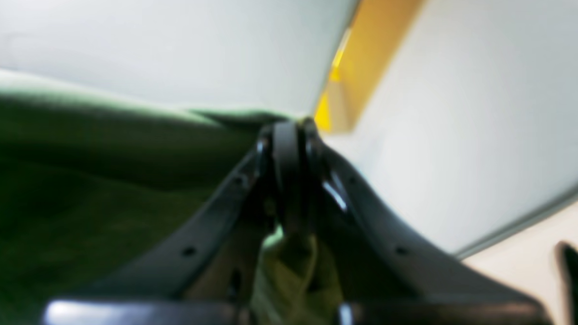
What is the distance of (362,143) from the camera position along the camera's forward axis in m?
0.654

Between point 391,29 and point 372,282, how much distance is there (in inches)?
25.54

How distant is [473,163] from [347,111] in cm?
49.4

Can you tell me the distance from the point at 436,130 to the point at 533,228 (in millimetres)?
182

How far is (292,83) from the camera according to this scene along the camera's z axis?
23.00 inches

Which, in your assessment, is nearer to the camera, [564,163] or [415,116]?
[564,163]

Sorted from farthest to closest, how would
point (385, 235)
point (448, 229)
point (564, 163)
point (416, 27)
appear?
point (416, 27)
point (448, 229)
point (564, 163)
point (385, 235)

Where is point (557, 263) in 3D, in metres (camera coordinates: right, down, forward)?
(0.631, 0.237, 0.595)

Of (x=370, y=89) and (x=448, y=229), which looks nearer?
(x=448, y=229)

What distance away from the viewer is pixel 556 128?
22.8 centimetres

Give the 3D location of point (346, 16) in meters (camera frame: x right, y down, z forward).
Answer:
(0.109, -0.277, 0.497)

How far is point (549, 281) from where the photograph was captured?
0.569m

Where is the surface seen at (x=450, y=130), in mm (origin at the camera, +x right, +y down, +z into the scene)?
(228, -45, 366)

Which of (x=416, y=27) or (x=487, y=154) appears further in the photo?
(x=416, y=27)

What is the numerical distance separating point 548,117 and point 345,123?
53.2cm

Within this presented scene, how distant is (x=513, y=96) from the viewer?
0.904 ft

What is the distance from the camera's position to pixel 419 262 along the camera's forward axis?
0.053m

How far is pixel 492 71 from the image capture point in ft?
1.013

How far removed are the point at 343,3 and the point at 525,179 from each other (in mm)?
409

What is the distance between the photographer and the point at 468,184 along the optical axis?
12.70 inches

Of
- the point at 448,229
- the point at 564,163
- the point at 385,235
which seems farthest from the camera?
the point at 448,229

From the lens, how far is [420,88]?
1.474ft

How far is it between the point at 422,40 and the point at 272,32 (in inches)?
10.80
